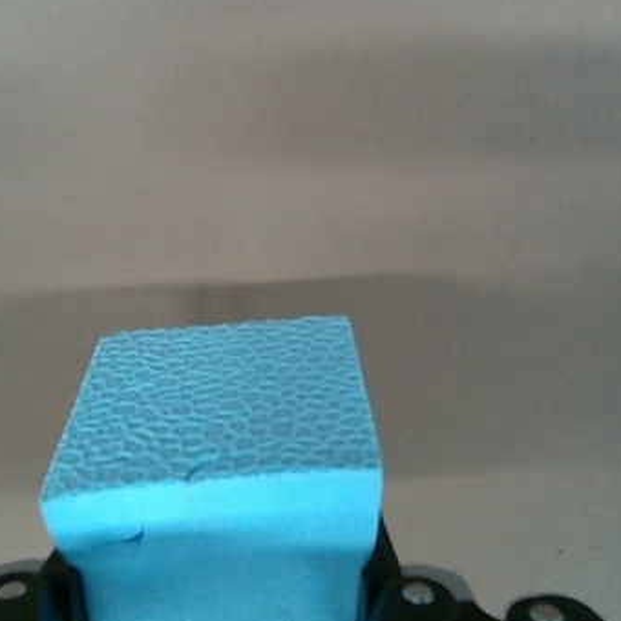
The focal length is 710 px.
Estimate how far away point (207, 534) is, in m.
0.118
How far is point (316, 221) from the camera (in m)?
0.211
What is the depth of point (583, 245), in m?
0.217
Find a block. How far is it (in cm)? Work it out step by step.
Position in the image: (210, 497)
Opposite edges: (42, 511), (378, 511)
Size in pixels = 378 - 42 = 336 px
True size ≈ 5.6 cm
Depth = focal length * true size / size in pixels = 710 * 5.6 / 336 = 11.8 cm
